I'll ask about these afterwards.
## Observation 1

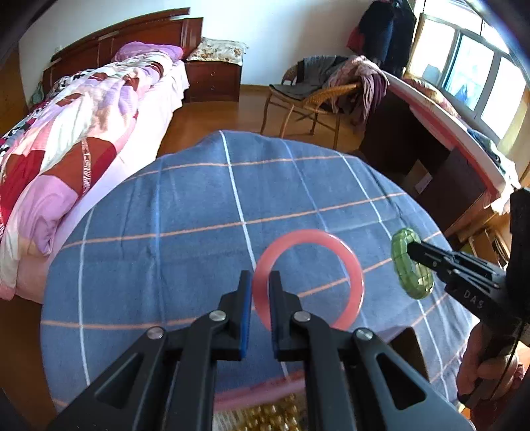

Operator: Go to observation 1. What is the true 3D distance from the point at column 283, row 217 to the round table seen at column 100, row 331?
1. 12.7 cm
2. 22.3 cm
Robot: 2. 22.3 cm
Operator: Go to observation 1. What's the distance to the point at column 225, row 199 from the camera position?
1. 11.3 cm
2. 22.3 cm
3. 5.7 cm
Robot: 2. 22.3 cm
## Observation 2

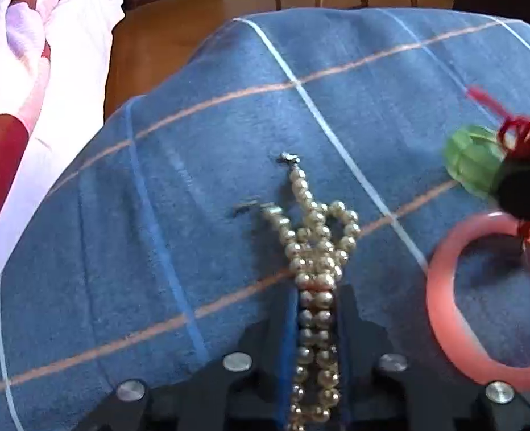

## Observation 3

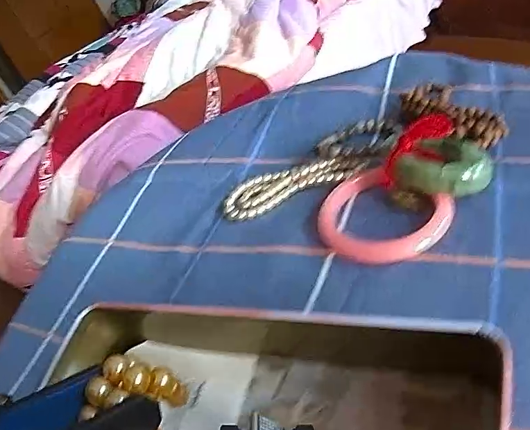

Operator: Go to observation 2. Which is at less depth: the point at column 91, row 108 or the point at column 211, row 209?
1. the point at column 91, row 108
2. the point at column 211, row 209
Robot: 2. the point at column 211, row 209
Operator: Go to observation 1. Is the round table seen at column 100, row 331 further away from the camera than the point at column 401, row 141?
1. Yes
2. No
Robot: 2. No
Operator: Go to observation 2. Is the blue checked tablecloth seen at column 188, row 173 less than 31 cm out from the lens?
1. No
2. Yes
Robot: 2. Yes
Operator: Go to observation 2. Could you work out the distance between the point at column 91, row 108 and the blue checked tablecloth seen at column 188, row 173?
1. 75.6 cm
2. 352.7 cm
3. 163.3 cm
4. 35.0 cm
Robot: 1. 75.6 cm
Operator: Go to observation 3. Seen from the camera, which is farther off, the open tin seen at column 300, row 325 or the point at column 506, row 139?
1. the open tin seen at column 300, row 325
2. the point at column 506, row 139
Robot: 2. the point at column 506, row 139
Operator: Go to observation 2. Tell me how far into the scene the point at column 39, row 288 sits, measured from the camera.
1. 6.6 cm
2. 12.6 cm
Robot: 2. 12.6 cm
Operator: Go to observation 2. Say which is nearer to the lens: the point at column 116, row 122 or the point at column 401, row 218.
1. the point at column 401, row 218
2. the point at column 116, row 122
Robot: 1. the point at column 401, row 218
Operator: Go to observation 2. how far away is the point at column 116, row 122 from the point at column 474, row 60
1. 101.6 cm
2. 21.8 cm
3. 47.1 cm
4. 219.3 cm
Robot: 2. 21.8 cm
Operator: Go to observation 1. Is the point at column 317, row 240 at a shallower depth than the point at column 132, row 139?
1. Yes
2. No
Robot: 1. Yes
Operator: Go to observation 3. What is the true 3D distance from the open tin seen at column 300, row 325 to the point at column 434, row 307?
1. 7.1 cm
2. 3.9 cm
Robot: 1. 7.1 cm
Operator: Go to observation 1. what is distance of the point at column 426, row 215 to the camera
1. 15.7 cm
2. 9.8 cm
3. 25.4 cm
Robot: 3. 25.4 cm
